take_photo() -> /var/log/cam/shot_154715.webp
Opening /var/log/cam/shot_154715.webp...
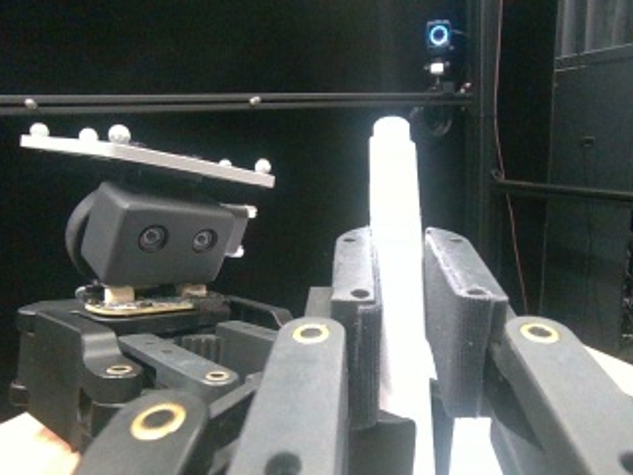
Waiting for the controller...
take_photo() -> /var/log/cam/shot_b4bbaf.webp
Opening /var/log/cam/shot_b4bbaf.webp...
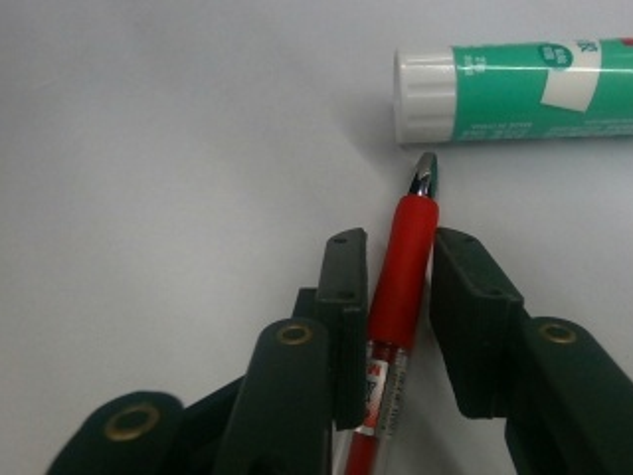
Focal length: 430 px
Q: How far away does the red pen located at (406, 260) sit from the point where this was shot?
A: ~3.5 inches
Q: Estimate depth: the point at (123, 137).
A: ~5.4 inches
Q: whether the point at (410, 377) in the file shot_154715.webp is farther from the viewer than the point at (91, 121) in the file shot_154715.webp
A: No
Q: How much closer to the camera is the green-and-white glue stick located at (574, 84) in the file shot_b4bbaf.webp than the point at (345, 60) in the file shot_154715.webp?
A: 45.4 inches
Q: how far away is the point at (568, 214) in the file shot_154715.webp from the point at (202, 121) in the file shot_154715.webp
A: ~46.6 inches
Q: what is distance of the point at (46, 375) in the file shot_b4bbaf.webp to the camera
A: ~4.3 inches
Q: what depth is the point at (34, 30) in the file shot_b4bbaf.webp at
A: ~6.2 inches
